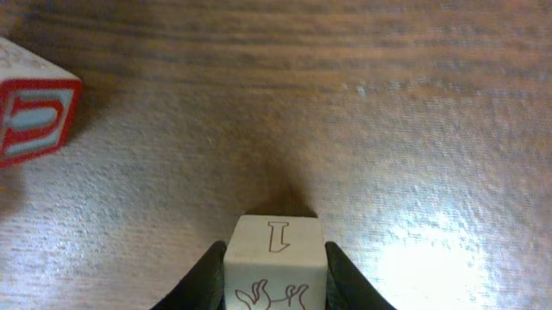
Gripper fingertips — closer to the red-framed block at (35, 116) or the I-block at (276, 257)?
the I-block
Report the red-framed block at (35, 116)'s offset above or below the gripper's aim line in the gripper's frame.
45 mm up
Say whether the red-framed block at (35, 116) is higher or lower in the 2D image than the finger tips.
higher
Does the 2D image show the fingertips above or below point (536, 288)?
above
